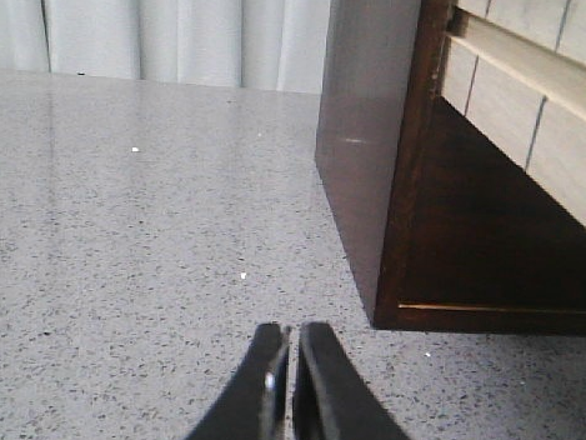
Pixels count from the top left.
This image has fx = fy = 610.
[request] The surface at (280, 289) to the surface at (542, 160), how far? (Unit: centimetres) Just the number.
[reply] 19
[request] The surface at (371, 64) to the surface at (165, 170), how far? (Unit: centimetres) Just the number.
[reply] 21
[request] The surface at (427, 275) to the surface at (395, 230), how far? (Unit: centimetres) Just the number.
[reply] 3
